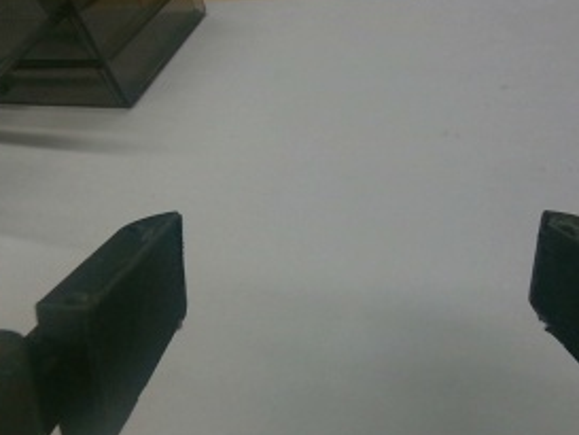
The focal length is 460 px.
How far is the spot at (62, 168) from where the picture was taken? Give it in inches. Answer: Roughly 11.8 inches.
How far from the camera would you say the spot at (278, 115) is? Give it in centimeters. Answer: Roughly 28.8 centimeters.
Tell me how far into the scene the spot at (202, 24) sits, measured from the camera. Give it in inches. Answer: Roughly 15.4 inches.
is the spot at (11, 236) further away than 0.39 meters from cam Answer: No.
